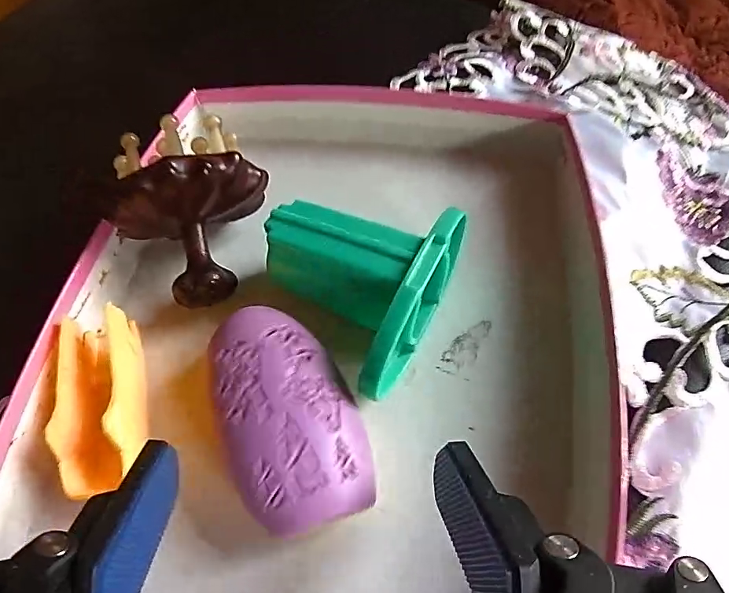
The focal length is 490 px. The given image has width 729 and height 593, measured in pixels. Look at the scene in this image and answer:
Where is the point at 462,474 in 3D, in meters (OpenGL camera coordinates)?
(0.021, -0.037, -0.095)

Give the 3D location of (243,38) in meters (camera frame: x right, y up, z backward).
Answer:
(-0.085, 0.196, -0.319)

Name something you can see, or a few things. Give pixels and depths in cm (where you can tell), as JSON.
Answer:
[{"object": "embroidered cloth", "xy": [725, 259]}, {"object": "pink-rimmed tray", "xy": [598, 274], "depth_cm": 15.3}, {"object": "green flanged spool", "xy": [373, 274], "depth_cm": 14.5}, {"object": "brown pedestal dish", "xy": [189, 210], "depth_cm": 16.6}]

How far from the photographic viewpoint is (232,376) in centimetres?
13.4

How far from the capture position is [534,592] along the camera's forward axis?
0.06 metres

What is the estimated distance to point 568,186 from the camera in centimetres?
19.0

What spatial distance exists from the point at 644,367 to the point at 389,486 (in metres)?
0.11

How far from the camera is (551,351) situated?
166mm

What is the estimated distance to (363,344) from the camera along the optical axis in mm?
170

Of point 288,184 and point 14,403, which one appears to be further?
point 288,184

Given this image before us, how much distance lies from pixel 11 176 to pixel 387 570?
12.20 inches

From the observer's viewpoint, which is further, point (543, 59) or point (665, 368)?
point (543, 59)

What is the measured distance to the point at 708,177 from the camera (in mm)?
234

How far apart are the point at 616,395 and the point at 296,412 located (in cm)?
9.3

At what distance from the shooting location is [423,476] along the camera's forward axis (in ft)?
0.47

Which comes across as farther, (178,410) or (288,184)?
(288,184)

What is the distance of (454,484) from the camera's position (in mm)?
97

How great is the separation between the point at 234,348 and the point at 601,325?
11.6 cm
